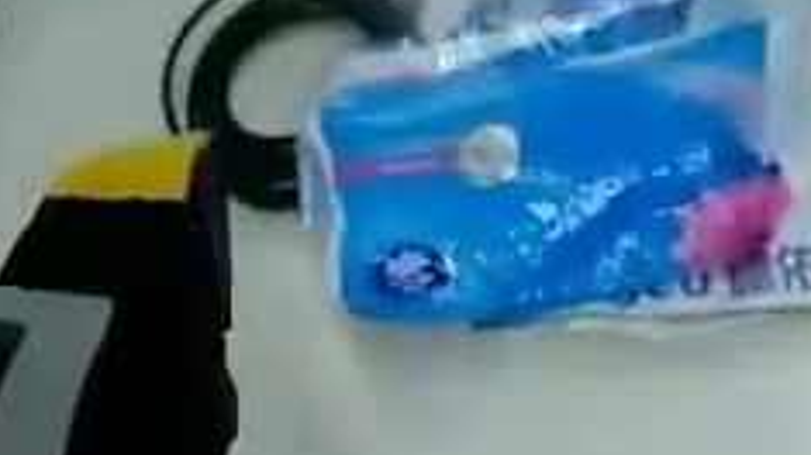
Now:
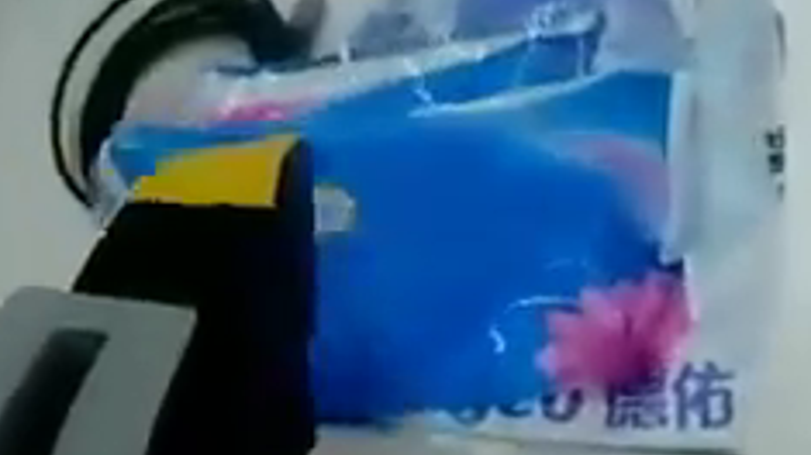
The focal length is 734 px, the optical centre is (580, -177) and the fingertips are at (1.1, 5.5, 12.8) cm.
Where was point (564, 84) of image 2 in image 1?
[681, 36]
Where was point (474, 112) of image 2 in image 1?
[612, 61]
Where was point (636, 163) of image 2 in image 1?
[739, 92]
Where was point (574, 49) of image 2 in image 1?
[660, 17]
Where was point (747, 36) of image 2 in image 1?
[800, 4]
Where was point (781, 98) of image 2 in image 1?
out of view
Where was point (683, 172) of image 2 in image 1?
[774, 98]
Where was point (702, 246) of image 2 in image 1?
[788, 153]
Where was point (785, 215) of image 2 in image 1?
out of view
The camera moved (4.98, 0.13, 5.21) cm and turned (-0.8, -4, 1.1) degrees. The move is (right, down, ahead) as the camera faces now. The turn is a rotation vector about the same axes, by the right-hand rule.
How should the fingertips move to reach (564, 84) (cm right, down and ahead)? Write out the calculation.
In image 1: (681, 36)
Lens distortion: small
Corrected for the turn = (681, 36) rotated by (0.8, 4, -1.1) degrees = (737, 25)
Shift in x = 737 - 564 = 173 px
Pixels from centre = 737 - 580 = 157 px
Depth = (focal length * move right - pixels from centre * move ahead) / shift = (734 * 4.98 - 157 * 5.21) / 173 = (3655.32 - 817.97) / 173 = 2837.35 / 173 = 16.4 cm
Right of the camera: about -0.4 cm
Down from the camera: about 6.1 cm
Offset = (right, down, depth) - fingertips = (-0.4, 6.1, 16.4) - (1.1, 5.5, 12.8) = (-1.5, 0.6, 3.6) cm
Between the fingers? no
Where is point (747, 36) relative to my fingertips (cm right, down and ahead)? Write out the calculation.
In image 1: (800, 4)
Lens distortion: small
Corrected for the turn = (800, 4) rotated by (0.8, 4, -1.1) degrees = (860, -7)
Shift in x = 860 - 747 = 113 px
Pixels from centre = 860 - 580 = 280 px
Depth = (focal length * move right - pixels from centre * move ahead) / shift = (734 * 4.98 - 280 * 5.21) / 113 = (3655.32 - 1458.8) / 113 = 2196.52 / 113 = 19.4 cm
Right of the camera: about 4.6 cm
Down from the camera: about 6.0 cm
Offset = (right, down, depth) - fingertips = (4.6, 6.0, 19.4) - (1.1, 5.5, 12.8) = (3.5, 0.5, 6.6) cm
Between the fingers? no
